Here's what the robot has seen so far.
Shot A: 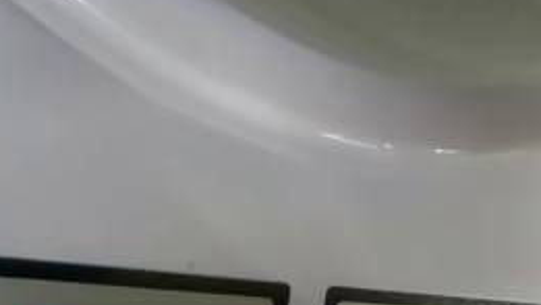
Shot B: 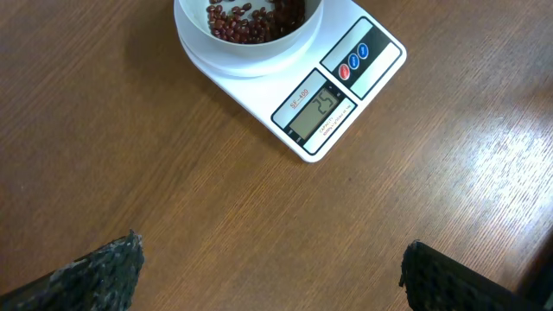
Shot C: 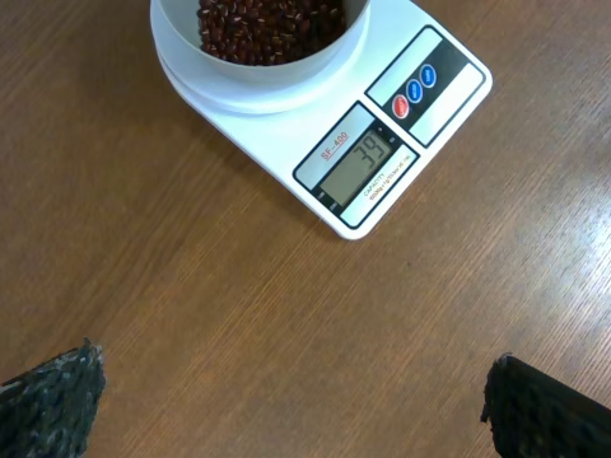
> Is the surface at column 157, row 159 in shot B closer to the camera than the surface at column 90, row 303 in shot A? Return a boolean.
false
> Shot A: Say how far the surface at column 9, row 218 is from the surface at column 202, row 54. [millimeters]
about 31 millimetres
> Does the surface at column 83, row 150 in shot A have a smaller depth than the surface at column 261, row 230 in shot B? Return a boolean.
true
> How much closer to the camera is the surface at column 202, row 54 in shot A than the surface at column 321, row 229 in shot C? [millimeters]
191 millimetres
